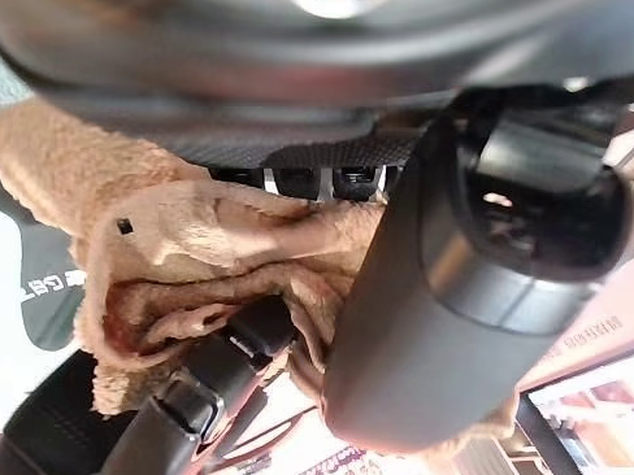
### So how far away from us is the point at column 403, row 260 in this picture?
64 mm

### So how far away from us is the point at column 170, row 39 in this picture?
50 mm

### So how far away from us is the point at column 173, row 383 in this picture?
124 mm

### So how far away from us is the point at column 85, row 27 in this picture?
51 mm

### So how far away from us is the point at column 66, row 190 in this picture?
130 mm

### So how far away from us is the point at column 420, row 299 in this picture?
63 mm

